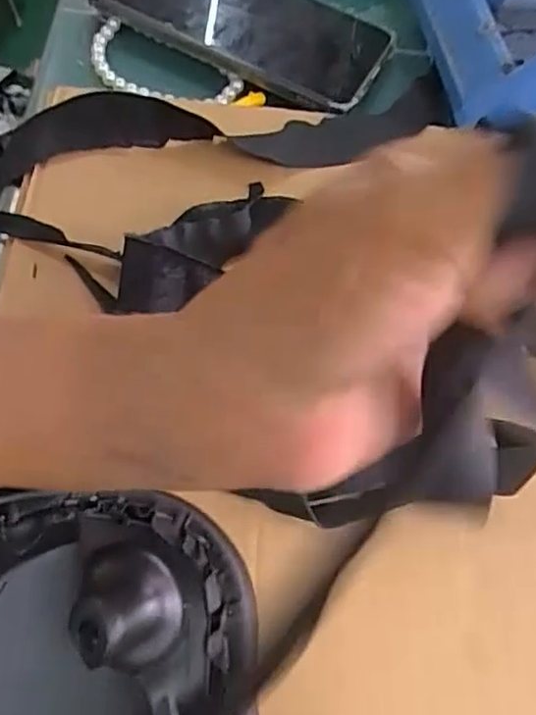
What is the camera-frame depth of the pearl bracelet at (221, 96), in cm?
37.0
